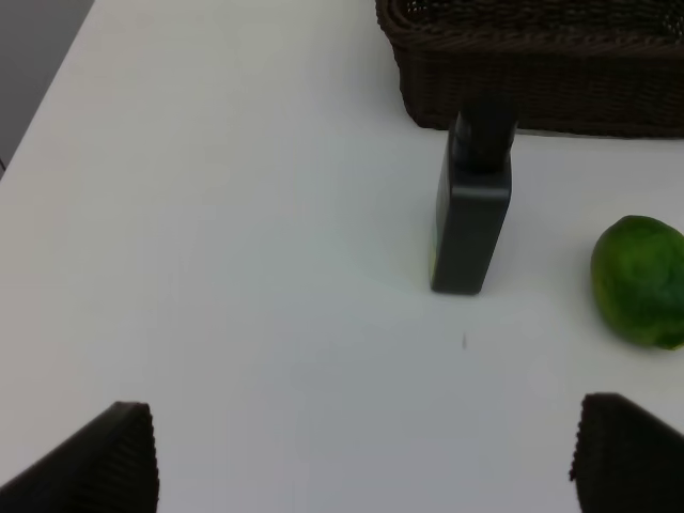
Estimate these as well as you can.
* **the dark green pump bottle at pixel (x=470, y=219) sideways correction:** right: 67 millimetres
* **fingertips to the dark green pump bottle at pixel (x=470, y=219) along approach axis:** 238 millimetres
